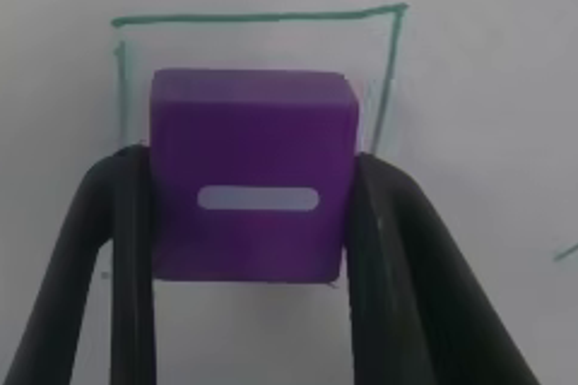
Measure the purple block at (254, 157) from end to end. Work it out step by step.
Real size ~ 3.2 cm
Opposite edges: (254, 70), (254, 280)
Size in pixels = 280 - 70 = 210 px
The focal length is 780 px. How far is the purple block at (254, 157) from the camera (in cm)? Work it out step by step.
Depth = focal length * real size / size in pixels = 780 * 3.2 / 210 = 11.9 cm
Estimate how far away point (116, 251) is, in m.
0.10
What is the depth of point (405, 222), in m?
0.10
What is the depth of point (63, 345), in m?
0.09
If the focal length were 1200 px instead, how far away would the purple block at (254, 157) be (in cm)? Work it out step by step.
Depth = focal length * real size / size in pixels = 1200 * 3.2 / 210 = 18.3 cm
